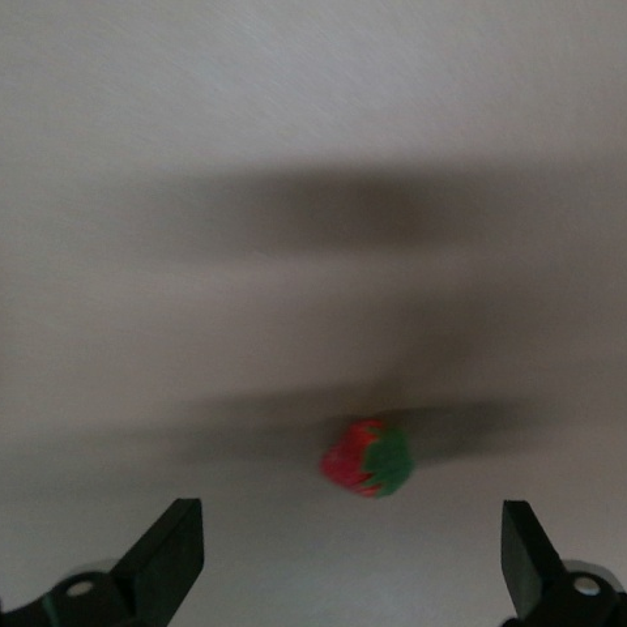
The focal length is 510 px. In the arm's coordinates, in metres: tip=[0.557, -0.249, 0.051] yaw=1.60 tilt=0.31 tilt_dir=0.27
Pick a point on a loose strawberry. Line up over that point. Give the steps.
Loose strawberry: at (367, 457)
Going straight down, the gripper lands at: (351, 424)
Offset right in the picture ~ 0.006 m
Offset up in the picture ~ -0.006 m
Picture right, in the arm's axes = (cos(yaw), sin(yaw)) = (cos(1.60), sin(1.60)) = (-0.029, 1.000)
Picture up, in the arm's axes = (-sin(yaw), cos(yaw)) = (-1.000, -0.029)
Move = offset right * picture right + offset up * picture up = 0.006 * (-0.029, 1.000) + (-0.006) * (-1.000, -0.029) = (0.006, 0.006) m
Target = tip + move = (0.557, -0.249) + (0.006, 0.006) = (0.563, -0.243) m
Length of the move = sqrt(0.006**2 + 0.006**2) = 0.008 m
Already lined up (within 0.02 m)? 0.008 < 0.02, so yes
